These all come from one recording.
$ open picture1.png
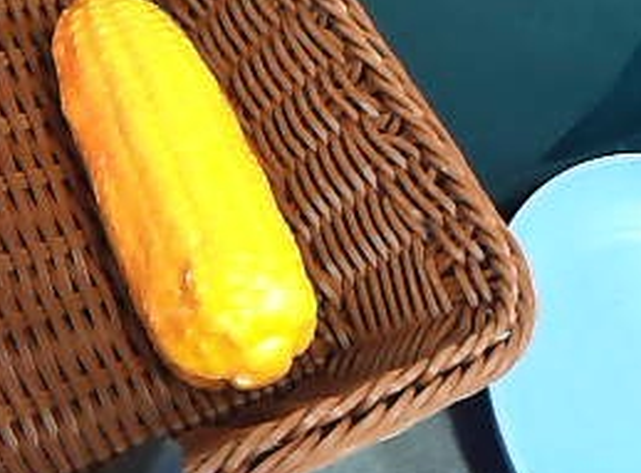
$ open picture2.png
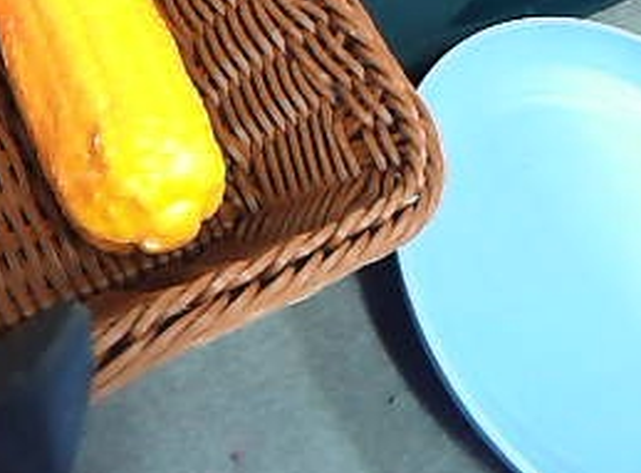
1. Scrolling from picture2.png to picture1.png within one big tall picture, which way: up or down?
up
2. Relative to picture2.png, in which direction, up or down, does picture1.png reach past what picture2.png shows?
up
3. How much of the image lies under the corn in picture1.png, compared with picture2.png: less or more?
less
